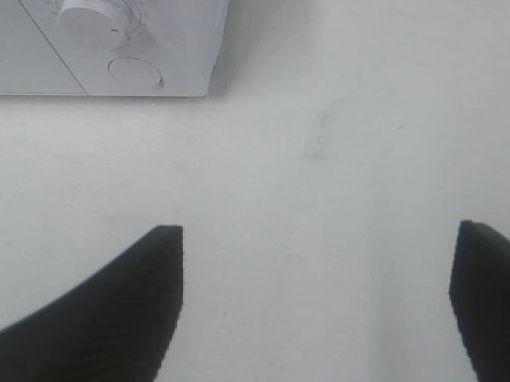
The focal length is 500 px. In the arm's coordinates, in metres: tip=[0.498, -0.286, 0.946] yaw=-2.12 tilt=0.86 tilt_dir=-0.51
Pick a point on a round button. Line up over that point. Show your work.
Round button: at (93, 16)
Where the gripper would land: (322, 346)
Error right in the picture ≈ -0.129 m
Error up in the picture ≈ 0.164 m
Picture right, in the arm's axes = (cos(yaw), sin(yaw)) = (cos(-2.12), sin(-2.12)) = (-0.522, -0.853)
Picture up, in the arm's axes = (-sin(yaw), cos(yaw)) = (0.853, -0.522)
Move = error right × picture right + error up × picture up = -0.129 × (-0.522, -0.853) + 0.164 × (0.853, -0.522) = (0.207, 0.024) m
Goal = tip + move = (0.498, -0.286) + (0.207, 0.024) = (0.705, -0.262) m
Distance to move = √(0.207² + 0.024²) = 0.208 m
Lined up before moving (within 0.02 m)? 0.208 ≥ 0.02, so no
